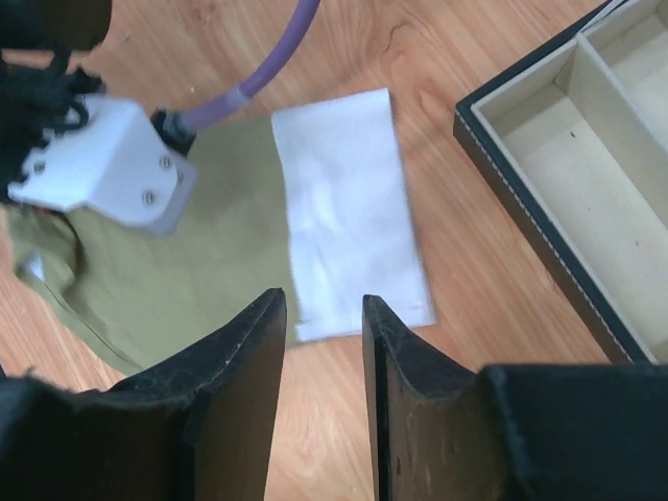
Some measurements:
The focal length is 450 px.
**If you stretched a string from the spot at [361, 379] straight to the spot at [535, 463], how long would it be?**
Roughly 25cm.

**Relative to the camera, is the spot at [658, 53] farther off than the spot at [117, 260]? (yes/no)**
No.

**Using depth, how far is the spot at [658, 53] from the spot at [637, 357]?**
Approximately 17cm.

